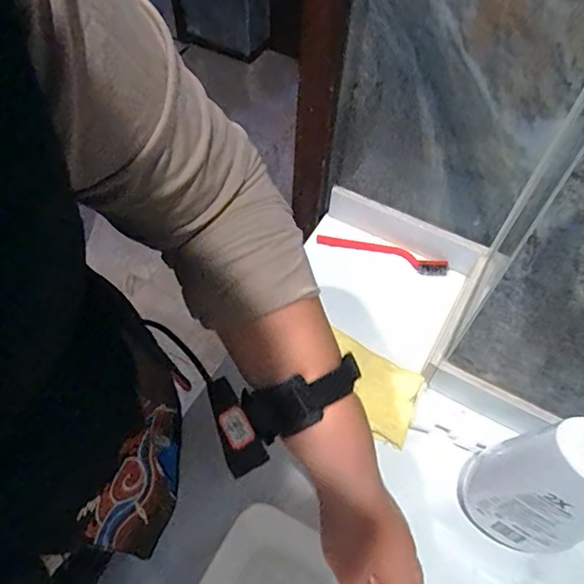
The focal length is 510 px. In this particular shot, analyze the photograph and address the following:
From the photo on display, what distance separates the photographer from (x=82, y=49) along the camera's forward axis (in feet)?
0.73

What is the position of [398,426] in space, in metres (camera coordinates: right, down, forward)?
(0.108, 0.136, 0.519)

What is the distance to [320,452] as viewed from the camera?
0.36 metres

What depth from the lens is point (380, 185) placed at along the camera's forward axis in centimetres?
61.5

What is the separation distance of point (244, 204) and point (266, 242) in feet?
0.10

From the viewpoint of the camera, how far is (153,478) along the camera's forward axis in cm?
36.4

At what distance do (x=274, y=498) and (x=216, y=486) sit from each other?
57 millimetres

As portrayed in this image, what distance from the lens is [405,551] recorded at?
0.38 m

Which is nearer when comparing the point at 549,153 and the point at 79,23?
the point at 79,23

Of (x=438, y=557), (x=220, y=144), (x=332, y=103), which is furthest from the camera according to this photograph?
(x=332, y=103)

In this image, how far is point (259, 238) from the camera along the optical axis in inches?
13.73

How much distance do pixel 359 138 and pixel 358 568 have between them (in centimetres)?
42.9

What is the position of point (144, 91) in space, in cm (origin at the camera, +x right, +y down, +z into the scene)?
(-7.5, -10.2, 26.2)

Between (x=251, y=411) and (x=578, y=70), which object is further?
(x=578, y=70)

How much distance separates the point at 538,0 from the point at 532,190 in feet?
0.60

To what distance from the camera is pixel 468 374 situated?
0.51m

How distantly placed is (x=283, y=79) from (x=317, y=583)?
0.52 m

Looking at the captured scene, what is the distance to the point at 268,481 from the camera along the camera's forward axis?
19.29 inches

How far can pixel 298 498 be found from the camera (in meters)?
0.48

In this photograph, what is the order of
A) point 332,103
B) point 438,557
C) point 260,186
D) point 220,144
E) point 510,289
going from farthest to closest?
1. point 332,103
2. point 438,557
3. point 510,289
4. point 260,186
5. point 220,144

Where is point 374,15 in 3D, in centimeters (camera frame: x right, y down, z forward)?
(7.5, -25.0, 46.5)

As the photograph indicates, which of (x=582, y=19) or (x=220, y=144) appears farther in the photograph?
(x=582, y=19)

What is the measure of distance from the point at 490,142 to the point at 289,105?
0.735 feet
